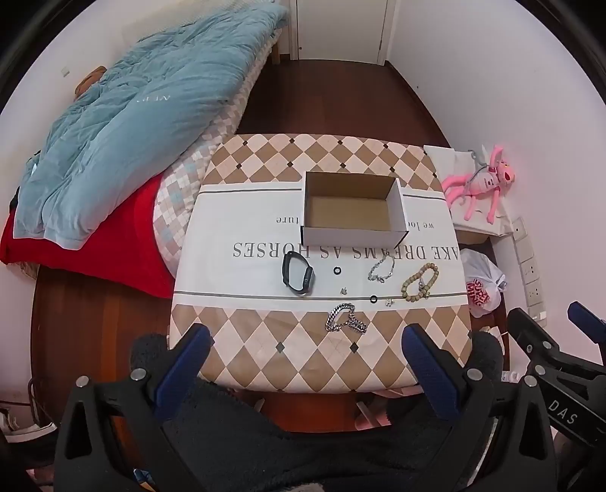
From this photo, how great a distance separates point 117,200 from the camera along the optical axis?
36.5 cm

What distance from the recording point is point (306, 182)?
411mm

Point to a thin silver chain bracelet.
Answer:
[381,268]

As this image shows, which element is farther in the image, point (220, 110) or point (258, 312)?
point (220, 110)

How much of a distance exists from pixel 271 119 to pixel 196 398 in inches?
56.01

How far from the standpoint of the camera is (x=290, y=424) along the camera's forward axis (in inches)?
25.77

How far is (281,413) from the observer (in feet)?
2.200

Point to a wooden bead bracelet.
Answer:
[419,283]

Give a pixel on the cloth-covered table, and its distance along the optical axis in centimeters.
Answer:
(303, 347), 35.6 centimeters

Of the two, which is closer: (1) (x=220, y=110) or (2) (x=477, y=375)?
(2) (x=477, y=375)

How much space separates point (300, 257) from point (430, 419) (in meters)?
0.371

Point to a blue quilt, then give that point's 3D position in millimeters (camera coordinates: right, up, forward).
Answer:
(132,113), at (-401, 335, 350)

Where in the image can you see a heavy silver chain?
[345, 318]

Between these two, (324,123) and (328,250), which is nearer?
(328,250)

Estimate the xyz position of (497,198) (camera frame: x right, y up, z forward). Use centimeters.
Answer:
(79.1, 23.9, 68.6)

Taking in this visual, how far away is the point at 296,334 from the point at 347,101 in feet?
5.152

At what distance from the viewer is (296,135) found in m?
0.538

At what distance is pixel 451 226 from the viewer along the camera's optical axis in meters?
0.443

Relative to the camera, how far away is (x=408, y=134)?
1.208 m

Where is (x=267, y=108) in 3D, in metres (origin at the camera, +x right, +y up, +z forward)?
(-0.245, 0.970, 1.284)

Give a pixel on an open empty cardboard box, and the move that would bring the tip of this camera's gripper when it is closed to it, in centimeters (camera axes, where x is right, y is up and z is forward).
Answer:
(352,206), offset (9.5, 13.6, 32.3)

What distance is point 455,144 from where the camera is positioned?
1.002 metres

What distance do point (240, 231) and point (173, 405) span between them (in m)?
0.395
